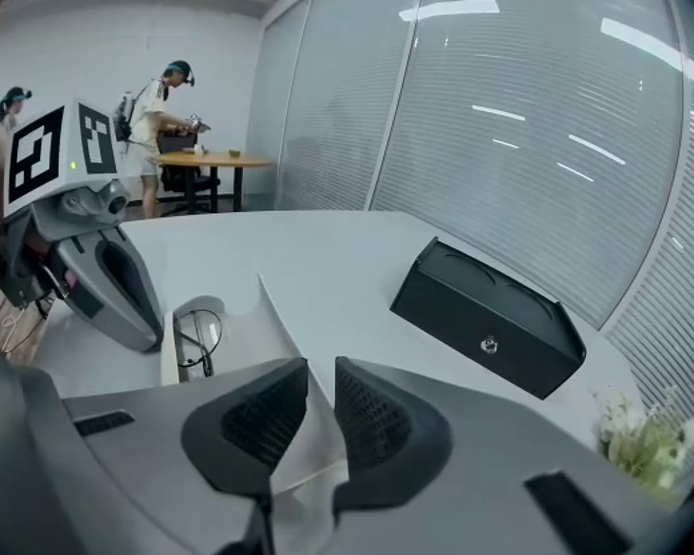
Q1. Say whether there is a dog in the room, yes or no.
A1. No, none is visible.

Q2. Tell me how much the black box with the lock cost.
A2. The photo can't show that.

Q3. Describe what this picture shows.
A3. Gripper jaws are held over a white table with a black box and a pale container holding glasses, while people stand in the background of a room with glass partitions and blinds.

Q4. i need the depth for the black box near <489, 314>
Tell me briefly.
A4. The camera is 20.4 cm from the black box near <489, 314>.

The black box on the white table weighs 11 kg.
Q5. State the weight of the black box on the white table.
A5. The black box weighs 11 kg.

